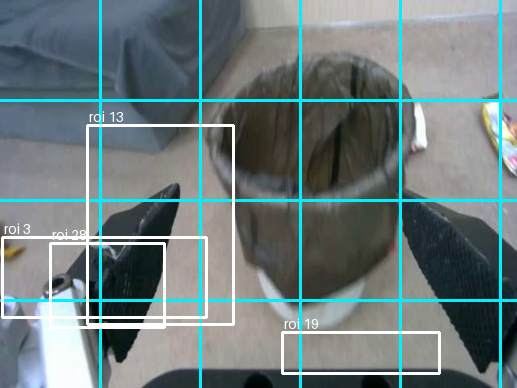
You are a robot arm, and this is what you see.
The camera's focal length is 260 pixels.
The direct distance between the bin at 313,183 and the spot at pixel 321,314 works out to 17.5 centimeters.
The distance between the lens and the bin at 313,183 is 49.2 centimeters.
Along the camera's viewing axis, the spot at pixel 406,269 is 46.5 centimeters out.
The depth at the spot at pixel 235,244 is 57.2 centimeters.
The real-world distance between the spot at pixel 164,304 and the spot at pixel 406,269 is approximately 45.0 centimeters.
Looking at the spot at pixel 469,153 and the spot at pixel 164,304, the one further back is the spot at pixel 469,153.
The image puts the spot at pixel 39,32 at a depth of 68.9 centimeters.
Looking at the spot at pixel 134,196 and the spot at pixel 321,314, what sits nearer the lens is the spot at pixel 321,314.
